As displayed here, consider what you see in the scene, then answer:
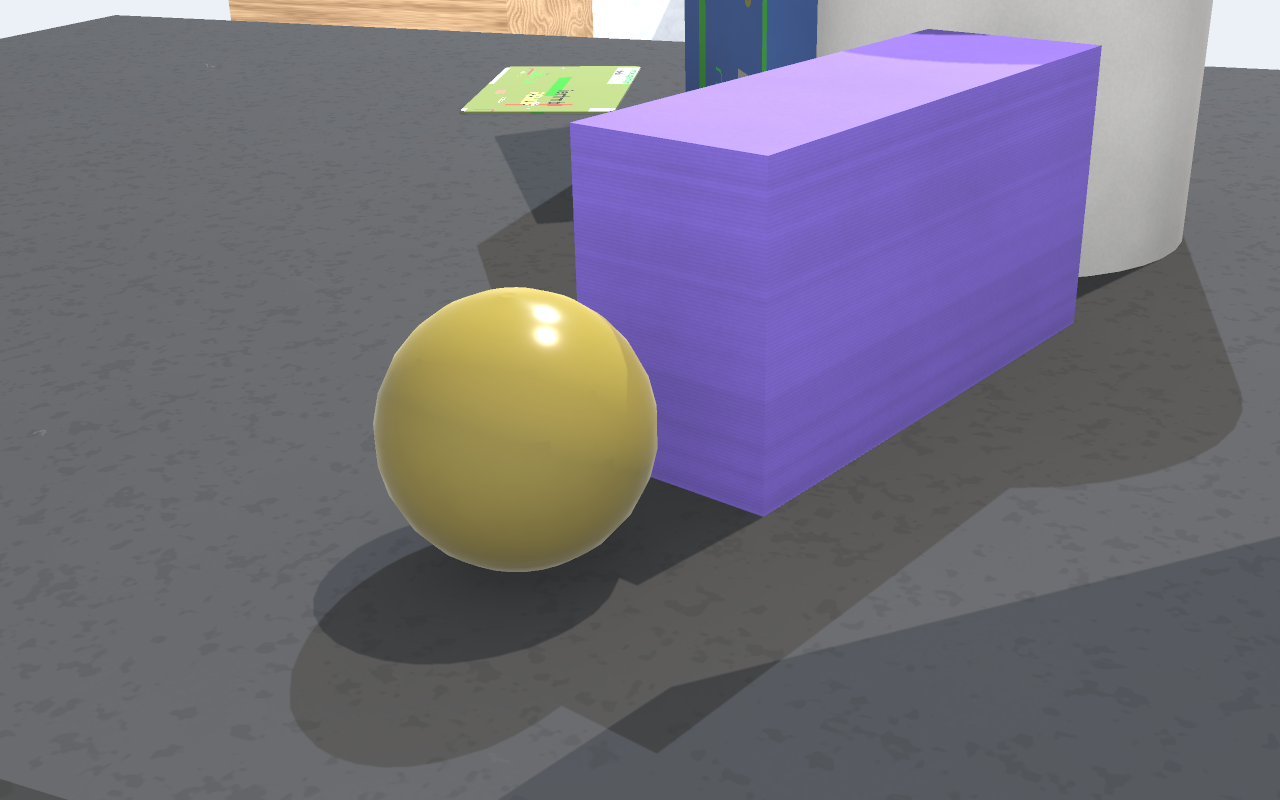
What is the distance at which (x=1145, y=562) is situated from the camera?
20.5 cm

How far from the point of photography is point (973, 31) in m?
0.303

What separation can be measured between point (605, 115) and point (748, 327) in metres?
0.042

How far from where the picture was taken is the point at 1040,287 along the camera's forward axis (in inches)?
10.94

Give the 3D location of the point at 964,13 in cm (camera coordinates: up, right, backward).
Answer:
(8.1, 6.8, -30.2)

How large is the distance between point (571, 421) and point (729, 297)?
3.8 cm

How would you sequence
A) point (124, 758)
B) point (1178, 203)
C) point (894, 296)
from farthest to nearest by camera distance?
point (1178, 203) > point (894, 296) > point (124, 758)

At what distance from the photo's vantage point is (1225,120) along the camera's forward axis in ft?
1.517

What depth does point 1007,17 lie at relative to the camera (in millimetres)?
300

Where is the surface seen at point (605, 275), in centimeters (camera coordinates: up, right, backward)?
(2.0, -0.5, -22.6)

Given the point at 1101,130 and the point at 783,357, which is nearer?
the point at 783,357

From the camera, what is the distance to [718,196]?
20.6 centimetres

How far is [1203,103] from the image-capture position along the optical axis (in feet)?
1.597

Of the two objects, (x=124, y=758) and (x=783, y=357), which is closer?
(x=124, y=758)

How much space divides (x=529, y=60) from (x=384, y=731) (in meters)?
0.458

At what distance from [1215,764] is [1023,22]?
182 mm

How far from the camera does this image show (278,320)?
30.7cm
